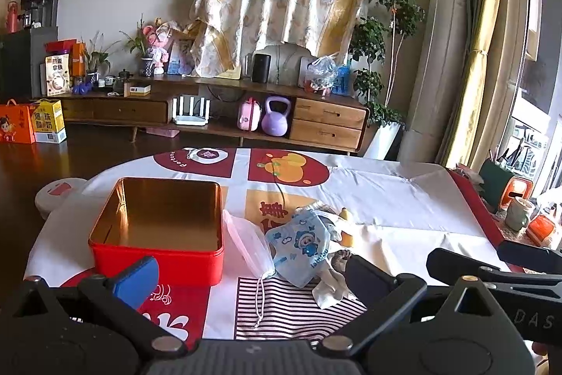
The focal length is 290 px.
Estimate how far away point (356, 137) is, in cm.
194.2
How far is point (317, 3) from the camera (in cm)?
171.0
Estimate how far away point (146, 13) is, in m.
1.81
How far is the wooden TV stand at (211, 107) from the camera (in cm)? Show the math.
Physical size: about 38.5 cm
Edge pixels: (210, 134), (213, 78)
Size in the image = sqrt((213 - 210)^2 + (134 - 78)^2) = 56 px
Depth = focal length * physical size / size in the image = 290 * 38.5 / 56 = 199.4 cm
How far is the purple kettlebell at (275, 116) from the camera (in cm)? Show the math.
Physical size: about 27.6 cm
Edge pixels: (273, 136), (278, 96)
Size in the image = sqrt((278 - 273)^2 + (136 - 96)^2) = 40 px
Depth = focal length * physical size / size in the image = 290 * 27.6 / 40 = 200.1 cm
